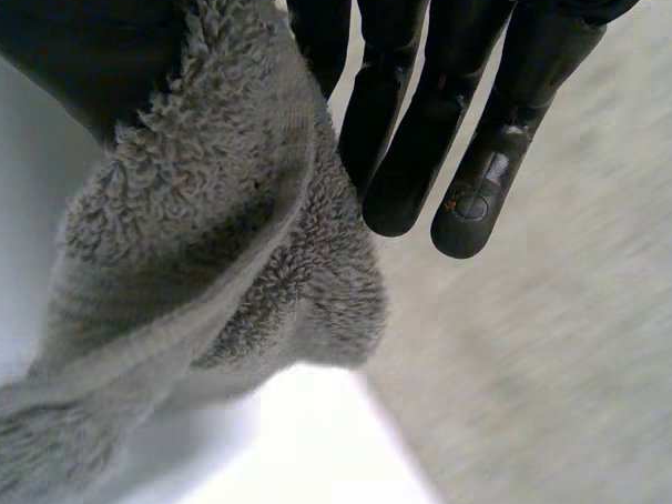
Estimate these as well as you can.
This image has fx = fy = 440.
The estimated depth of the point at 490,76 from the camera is 54.8cm.
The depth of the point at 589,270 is 51.1cm.
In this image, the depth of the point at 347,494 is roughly 39.9cm.
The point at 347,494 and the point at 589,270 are 36.5cm apart.
